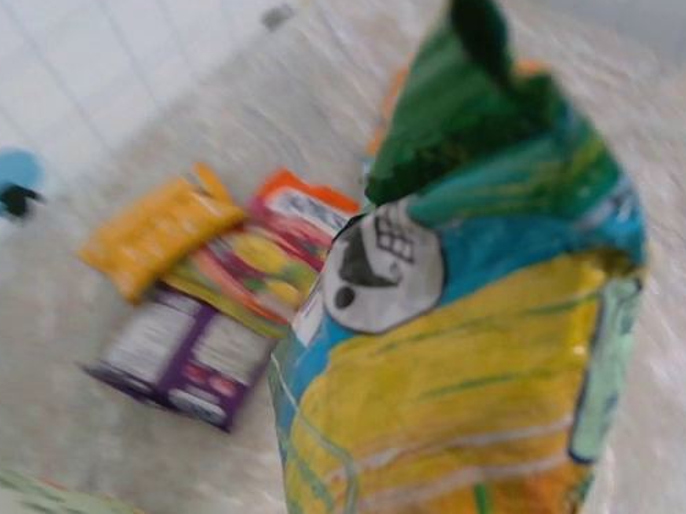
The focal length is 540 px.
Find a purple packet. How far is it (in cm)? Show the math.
Location: (182, 356)
Endpoints: (155, 405), (208, 305)
Size in pixels = √((208 − 155)² + (405 − 305)²) = 113 px
True size ≈ 9.0 cm
Distance from the camera = focal length × true size / size in pixels = 540 × 9.0 / 113 = 43.0 cm
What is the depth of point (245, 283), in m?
0.45
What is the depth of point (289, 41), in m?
0.67
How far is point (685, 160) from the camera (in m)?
0.55
